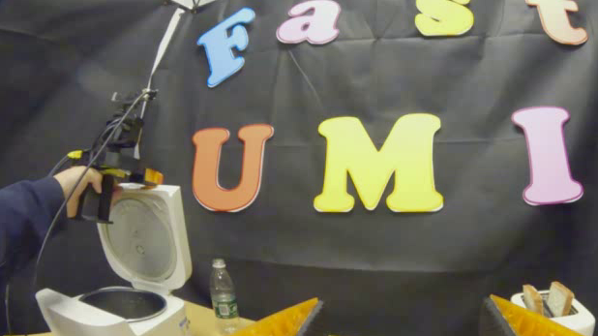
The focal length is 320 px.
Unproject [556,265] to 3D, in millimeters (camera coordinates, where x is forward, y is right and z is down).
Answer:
(550, 636, 291)

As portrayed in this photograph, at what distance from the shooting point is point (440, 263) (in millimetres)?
696

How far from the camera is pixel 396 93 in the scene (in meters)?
0.859

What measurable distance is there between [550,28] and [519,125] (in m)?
0.438

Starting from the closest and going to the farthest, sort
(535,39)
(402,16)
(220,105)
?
(535,39) < (402,16) < (220,105)

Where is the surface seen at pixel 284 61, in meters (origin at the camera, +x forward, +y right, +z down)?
(1.021, -0.069, -0.410)

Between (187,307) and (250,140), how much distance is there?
25.96 inches

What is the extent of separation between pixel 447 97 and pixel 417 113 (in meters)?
0.106

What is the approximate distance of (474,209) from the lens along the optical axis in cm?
68.4

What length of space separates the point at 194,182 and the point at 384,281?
2.384 feet

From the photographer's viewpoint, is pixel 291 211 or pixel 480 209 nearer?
pixel 480 209

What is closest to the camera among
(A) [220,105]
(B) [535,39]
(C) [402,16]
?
(B) [535,39]

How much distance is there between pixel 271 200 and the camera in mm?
927

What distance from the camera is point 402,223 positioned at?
0.764 m

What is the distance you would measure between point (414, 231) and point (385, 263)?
0.412ft

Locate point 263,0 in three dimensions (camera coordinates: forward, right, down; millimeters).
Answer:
(1111, -207, -765)

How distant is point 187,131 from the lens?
1.110 metres

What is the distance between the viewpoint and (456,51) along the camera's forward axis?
2.615ft

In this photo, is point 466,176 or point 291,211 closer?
point 466,176

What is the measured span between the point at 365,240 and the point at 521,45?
0.821 meters

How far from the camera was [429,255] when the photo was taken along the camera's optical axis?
28.15 inches

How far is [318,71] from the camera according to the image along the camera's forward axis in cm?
97.2

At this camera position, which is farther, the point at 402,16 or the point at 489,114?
the point at 402,16
